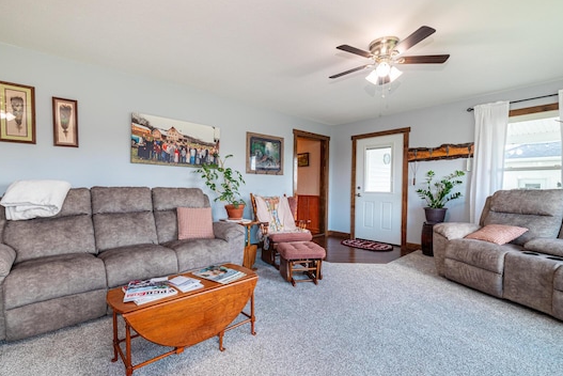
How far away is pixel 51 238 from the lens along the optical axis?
219 cm

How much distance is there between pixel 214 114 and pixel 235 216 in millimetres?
1540

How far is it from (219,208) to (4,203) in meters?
2.36

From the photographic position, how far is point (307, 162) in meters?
6.50

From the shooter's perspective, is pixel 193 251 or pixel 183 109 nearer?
pixel 193 251

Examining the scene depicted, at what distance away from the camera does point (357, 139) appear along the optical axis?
18.4ft

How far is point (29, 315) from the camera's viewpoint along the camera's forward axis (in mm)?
1675

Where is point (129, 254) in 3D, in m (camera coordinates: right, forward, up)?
(-1.30, 2.20, -0.57)

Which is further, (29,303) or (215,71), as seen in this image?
(215,71)

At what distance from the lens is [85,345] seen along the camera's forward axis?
1.68 meters

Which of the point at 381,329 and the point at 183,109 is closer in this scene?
the point at 381,329

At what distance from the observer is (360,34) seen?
2.42 meters

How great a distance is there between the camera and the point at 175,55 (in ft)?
9.00

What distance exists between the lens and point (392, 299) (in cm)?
262

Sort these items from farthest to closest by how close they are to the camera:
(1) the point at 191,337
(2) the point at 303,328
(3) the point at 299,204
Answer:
(3) the point at 299,204 → (2) the point at 303,328 → (1) the point at 191,337

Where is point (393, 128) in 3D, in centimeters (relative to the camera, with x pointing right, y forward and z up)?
(201, 512, 106)

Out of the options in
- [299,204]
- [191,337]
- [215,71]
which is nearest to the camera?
[191,337]

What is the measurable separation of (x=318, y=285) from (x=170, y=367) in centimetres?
176

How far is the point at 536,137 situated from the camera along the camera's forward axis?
151 inches

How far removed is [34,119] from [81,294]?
1.90 m

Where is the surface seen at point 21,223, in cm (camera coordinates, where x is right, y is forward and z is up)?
(-223, 216, -31)

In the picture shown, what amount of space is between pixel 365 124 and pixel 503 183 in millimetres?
2382

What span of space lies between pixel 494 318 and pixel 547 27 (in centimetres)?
241
